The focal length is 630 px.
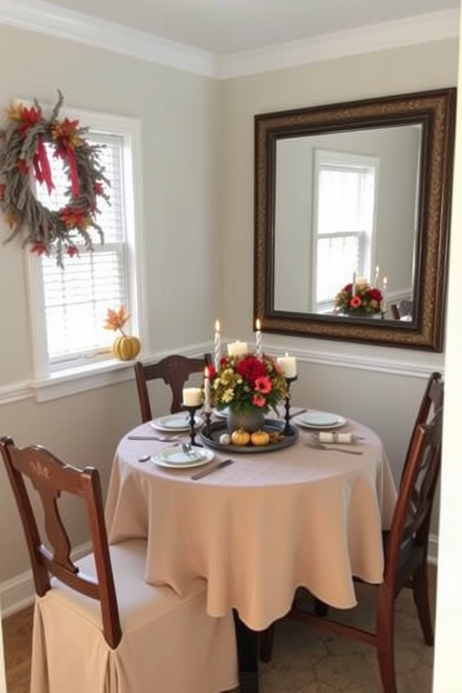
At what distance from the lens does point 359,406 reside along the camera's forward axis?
11.3 ft

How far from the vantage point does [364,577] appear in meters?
2.19

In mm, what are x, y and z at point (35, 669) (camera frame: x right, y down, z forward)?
(-658, 1087, 2107)

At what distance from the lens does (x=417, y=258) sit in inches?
121

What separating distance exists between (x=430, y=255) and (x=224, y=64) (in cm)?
165

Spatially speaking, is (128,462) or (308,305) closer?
(128,462)

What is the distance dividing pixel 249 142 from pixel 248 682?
2.77 metres

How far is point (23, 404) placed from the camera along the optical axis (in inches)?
111

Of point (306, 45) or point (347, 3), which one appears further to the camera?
point (306, 45)

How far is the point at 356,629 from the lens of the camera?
220cm

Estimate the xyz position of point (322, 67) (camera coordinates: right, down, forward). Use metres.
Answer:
(0.48, -1.46, 3.28)

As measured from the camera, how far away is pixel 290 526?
2.05m

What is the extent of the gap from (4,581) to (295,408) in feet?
5.00

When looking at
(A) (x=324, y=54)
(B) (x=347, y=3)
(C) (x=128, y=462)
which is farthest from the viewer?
(A) (x=324, y=54)

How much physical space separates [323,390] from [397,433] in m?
0.48

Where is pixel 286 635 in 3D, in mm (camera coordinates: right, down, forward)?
(234, 1215, 2637)

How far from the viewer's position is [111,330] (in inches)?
128

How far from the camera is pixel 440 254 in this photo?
300cm

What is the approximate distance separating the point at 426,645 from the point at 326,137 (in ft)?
8.13

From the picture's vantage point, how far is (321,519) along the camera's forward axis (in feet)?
6.81

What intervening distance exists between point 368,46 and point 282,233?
1053mm

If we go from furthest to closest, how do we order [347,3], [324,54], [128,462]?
[324,54]
[347,3]
[128,462]
